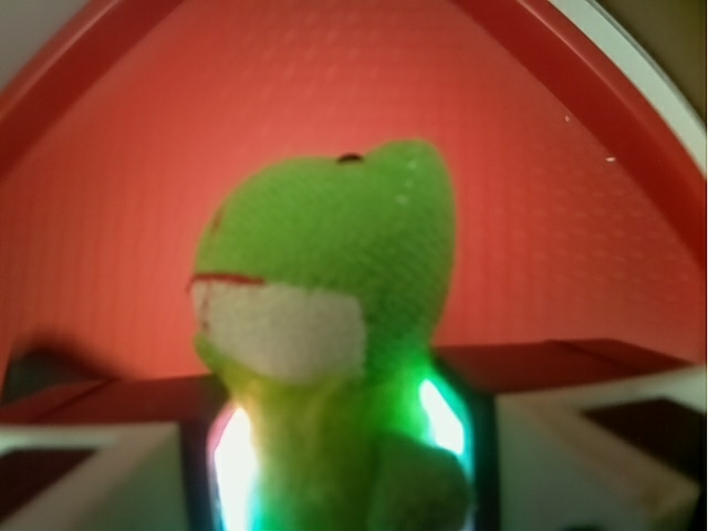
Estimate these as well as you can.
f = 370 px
Operator: what depth is pixel (448,68) at
(a) 140mm
(b) 95mm
Robot: (a) 140mm
Operator: From the viewpoint of this shot, is pixel (521,116) under 93mm away?
(a) Yes
(b) No
Robot: (b) No
Operator: What's the depth of pixel (694,136) in this frame?
(a) 298mm
(b) 145mm
(c) 71mm
Robot: (b) 145mm
Operator: Quick one: depth of pixel (113,205)?
(a) 68mm
(b) 137mm
(c) 275mm
Robot: (b) 137mm
Operator: What's the range from the camera to pixel (496,270)?
(a) 15mm
(b) 31mm
(c) 65mm
(d) 138mm
Robot: (d) 138mm
Operator: How far from the camera would you say pixel (643,221) is?
(a) 264mm
(b) 504mm
(c) 139mm
(d) 961mm
Robot: (c) 139mm
Operator: Could you estimate how far pixel (476,151) is from the camera?
(a) 293mm
(b) 139mm
(c) 66mm
Robot: (b) 139mm
